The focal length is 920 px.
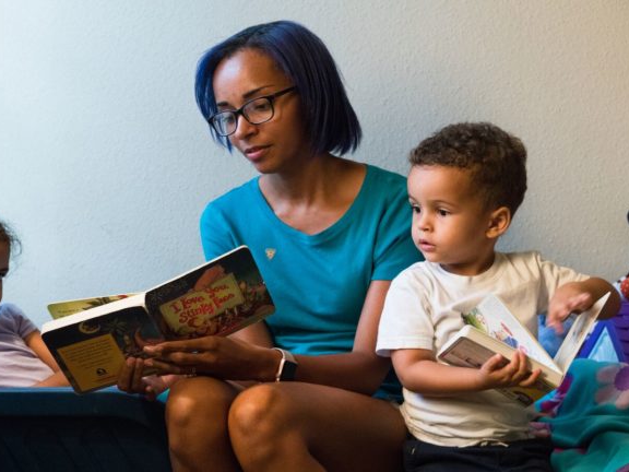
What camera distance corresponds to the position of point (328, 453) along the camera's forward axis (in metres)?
1.53

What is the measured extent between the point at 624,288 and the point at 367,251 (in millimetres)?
585

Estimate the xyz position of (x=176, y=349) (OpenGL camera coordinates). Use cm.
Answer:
(-23, -19, -152)

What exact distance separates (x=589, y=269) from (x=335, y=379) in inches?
30.4

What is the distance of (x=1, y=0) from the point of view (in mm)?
2230

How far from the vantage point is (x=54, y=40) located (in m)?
2.23

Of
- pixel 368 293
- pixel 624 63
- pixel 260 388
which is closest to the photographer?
pixel 260 388

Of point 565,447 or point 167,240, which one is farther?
point 167,240

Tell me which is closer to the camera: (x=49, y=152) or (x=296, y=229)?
(x=296, y=229)

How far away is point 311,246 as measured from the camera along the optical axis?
182 centimetres

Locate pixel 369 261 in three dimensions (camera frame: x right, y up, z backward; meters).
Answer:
(0.11, -0.05, -1.79)

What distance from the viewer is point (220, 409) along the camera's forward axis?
59.7 inches

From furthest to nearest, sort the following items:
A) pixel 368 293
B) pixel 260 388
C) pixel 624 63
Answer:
pixel 624 63, pixel 368 293, pixel 260 388

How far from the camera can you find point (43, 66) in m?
2.24

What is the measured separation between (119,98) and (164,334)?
90 centimetres

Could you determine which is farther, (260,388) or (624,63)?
(624,63)

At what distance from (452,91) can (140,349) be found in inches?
38.9

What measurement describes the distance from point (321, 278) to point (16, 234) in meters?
0.88

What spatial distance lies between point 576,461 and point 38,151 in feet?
4.76

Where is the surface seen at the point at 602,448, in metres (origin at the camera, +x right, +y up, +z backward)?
(0.48, -0.36, -1.56)

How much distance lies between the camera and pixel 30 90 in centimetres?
225

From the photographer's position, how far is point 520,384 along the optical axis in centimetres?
139

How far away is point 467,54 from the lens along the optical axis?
210 cm
